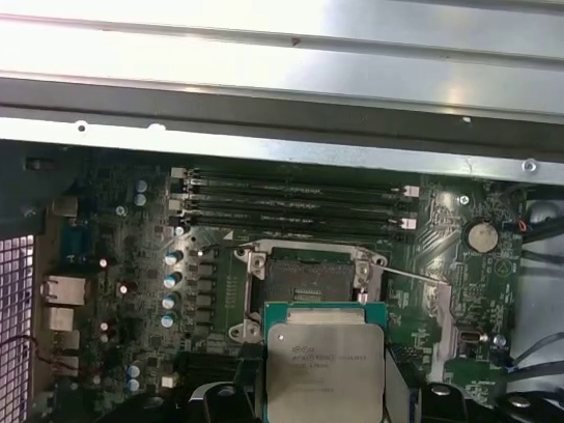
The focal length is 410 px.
The difference in camera distance, the open socket near x=307, y=282 minus the cpu near x=322, y=368, is 13.0 cm.
The z-distance from the camera to the point at x=223, y=390 is 10.9 cm.
Between the open socket near x=307, y=282 and the cpu near x=322, y=368, the distance is 13.0 cm.
